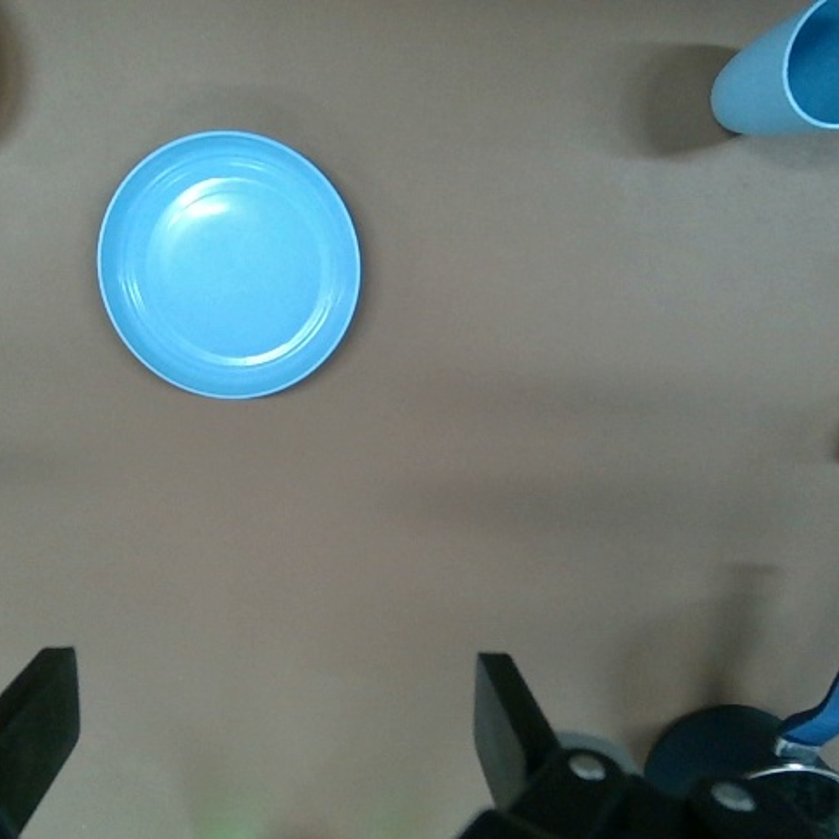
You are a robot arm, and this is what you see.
I'm curious how wide the blue plate is. Use m. -> 0.199
